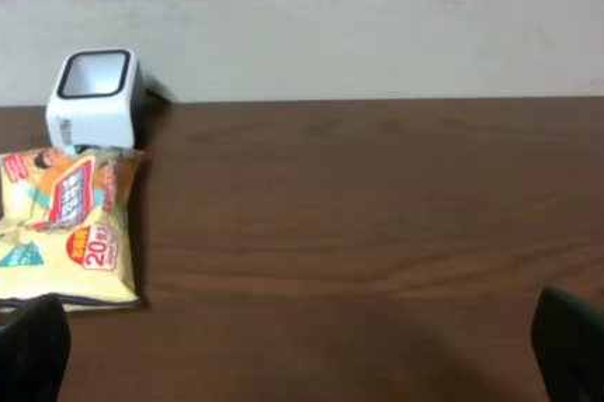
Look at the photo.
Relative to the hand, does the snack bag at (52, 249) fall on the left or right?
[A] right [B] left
B
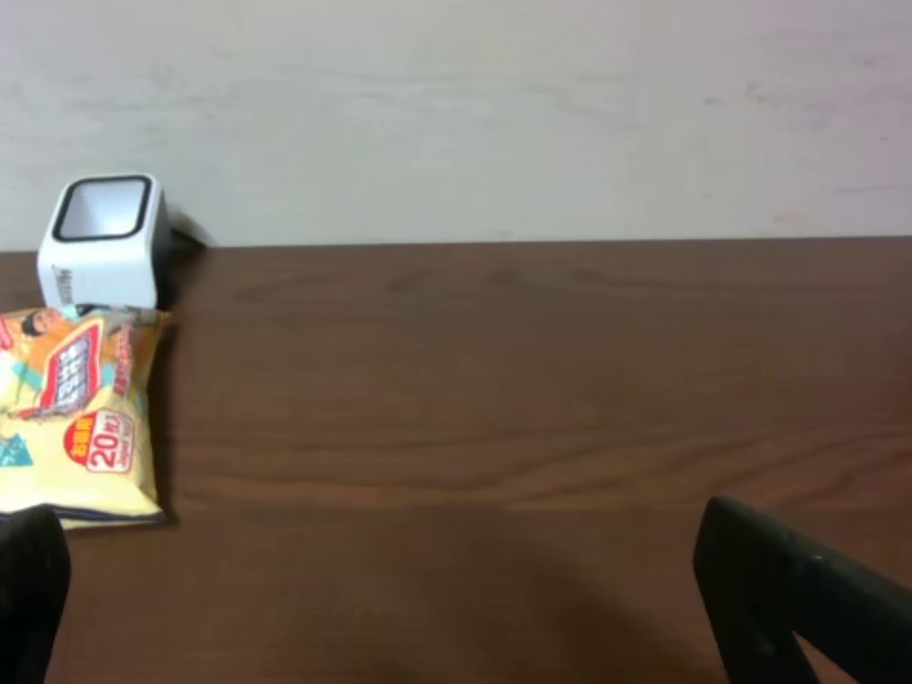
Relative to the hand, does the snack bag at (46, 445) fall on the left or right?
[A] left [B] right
A
